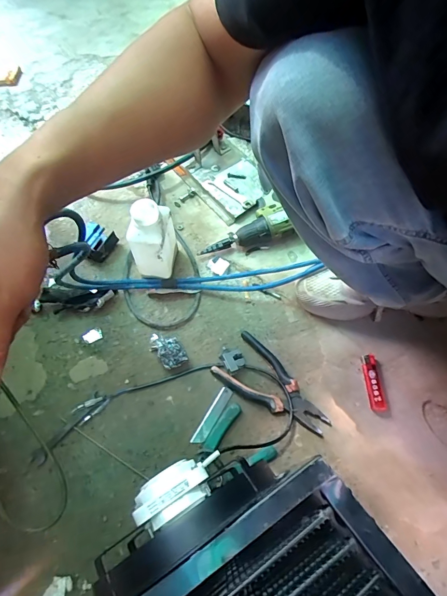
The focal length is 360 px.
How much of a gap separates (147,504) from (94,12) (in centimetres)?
134.5

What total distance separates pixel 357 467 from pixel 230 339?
26.8cm

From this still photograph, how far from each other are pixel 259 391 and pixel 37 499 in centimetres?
34.8

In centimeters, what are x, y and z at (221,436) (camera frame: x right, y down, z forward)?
(-0.3, 20.6, 53.5)

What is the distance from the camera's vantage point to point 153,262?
620mm

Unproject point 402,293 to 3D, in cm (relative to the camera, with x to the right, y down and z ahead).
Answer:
(24.6, -0.6, 49.4)

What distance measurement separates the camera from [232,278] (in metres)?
0.653

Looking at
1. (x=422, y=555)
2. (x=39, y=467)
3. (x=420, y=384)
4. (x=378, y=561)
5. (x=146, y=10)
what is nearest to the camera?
(x=378, y=561)

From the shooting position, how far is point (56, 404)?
561 mm

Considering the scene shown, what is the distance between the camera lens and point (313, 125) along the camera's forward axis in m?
0.248

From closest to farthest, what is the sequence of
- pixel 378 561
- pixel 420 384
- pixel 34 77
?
pixel 378 561 → pixel 420 384 → pixel 34 77

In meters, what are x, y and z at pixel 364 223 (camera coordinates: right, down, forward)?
(0.124, -0.065, 0.316)

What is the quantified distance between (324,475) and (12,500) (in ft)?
1.447

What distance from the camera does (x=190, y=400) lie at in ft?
1.858

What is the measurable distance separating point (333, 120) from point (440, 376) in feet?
1.590

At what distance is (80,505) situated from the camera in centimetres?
49.3

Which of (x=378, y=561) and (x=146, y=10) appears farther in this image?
(x=146, y=10)

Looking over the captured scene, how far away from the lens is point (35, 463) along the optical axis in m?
0.516

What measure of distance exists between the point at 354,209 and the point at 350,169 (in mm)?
40

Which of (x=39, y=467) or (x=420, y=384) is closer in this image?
(x=39, y=467)

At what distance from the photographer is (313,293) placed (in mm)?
600

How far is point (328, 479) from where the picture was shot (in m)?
0.311

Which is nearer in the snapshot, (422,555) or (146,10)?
(422,555)
